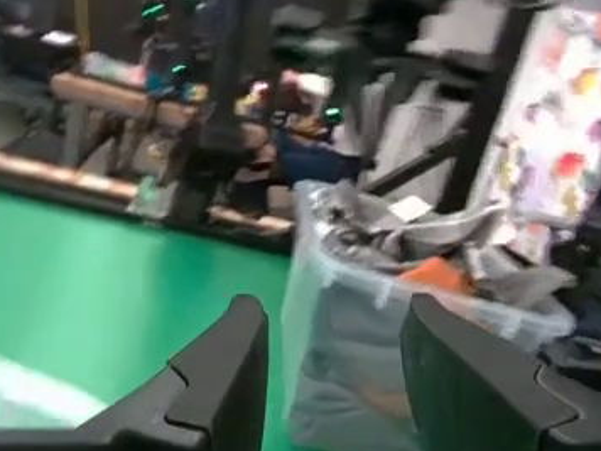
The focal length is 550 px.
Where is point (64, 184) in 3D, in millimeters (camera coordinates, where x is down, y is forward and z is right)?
(-65, 866, -380)

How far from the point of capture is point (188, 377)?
70 millimetres

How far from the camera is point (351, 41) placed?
437mm

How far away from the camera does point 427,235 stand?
1.385ft

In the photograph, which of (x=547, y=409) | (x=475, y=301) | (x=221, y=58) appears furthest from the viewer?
(x=221, y=58)

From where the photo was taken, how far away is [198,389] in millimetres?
67

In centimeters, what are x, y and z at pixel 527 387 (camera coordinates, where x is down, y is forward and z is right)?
(2.0, 6.9, 2.8)

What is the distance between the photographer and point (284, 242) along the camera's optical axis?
871 mm

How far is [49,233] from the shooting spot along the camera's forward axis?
70.5 centimetres

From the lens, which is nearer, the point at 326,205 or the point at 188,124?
the point at 326,205

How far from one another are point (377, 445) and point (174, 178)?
0.507 m

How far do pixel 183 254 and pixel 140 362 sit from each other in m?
0.285

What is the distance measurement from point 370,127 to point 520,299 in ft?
0.573

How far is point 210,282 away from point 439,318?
618mm

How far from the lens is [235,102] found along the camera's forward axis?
0.713 m

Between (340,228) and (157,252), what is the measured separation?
0.398 meters

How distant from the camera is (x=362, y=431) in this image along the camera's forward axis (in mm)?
384

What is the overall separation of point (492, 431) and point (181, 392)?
0.039 meters

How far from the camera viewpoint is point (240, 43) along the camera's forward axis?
0.689 m

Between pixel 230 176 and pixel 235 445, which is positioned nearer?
pixel 235 445

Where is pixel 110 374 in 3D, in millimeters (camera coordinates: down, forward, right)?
(127, 460, -163)

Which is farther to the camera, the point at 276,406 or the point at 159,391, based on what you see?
the point at 276,406

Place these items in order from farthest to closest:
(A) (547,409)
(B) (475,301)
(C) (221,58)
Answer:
(C) (221,58) → (B) (475,301) → (A) (547,409)
